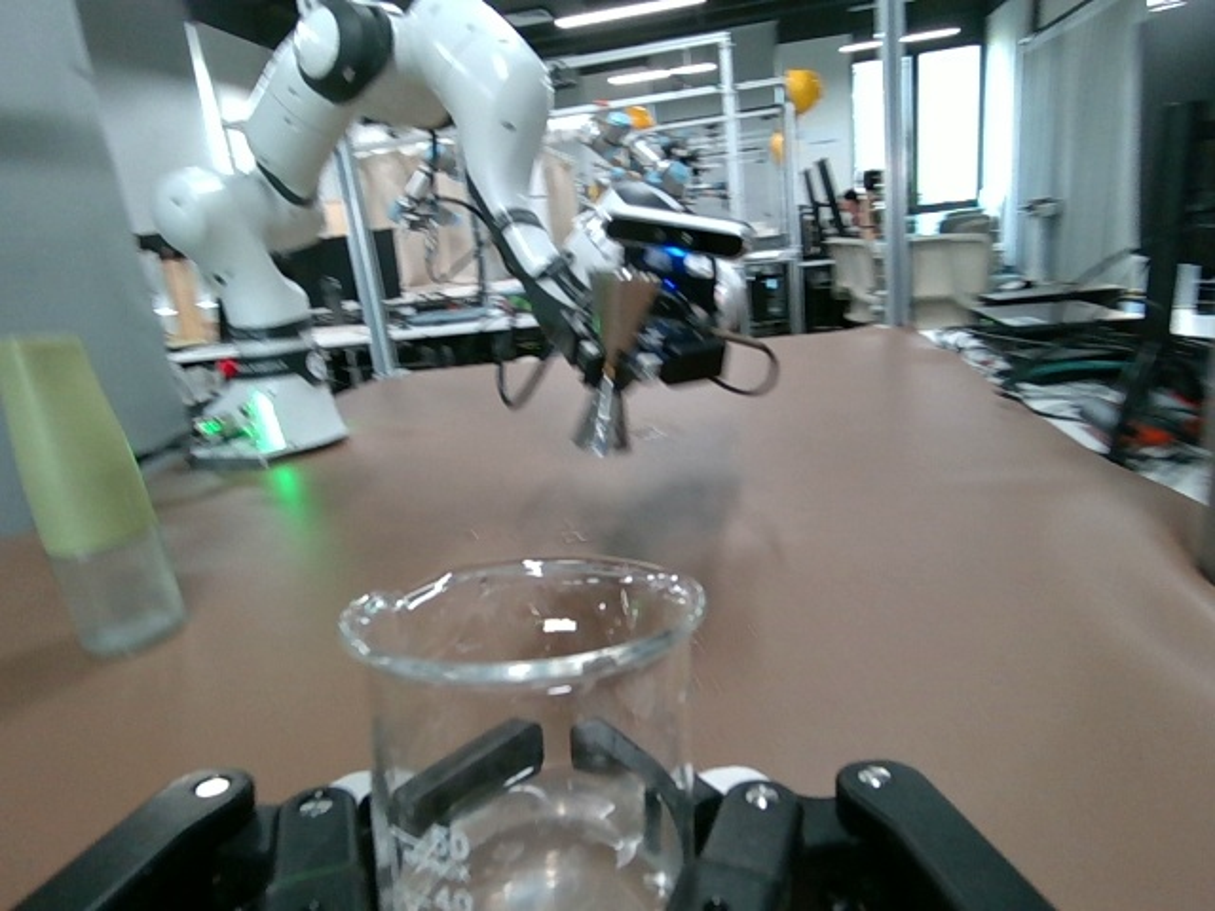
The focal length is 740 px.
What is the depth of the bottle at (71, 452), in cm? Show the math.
Real size: about 23.4 cm
Edge pixels: (31, 337), (140, 647)
Apparent size = sqrt((140 - 31)^2 + (647 - 337)^2) = 329 px
Distance from the camera = focal length * real size / apparent size = 740 * 23.4 / 329 = 52.6 cm
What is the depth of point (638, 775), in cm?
9.8
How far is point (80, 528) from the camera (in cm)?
51.4
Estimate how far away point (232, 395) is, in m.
1.048
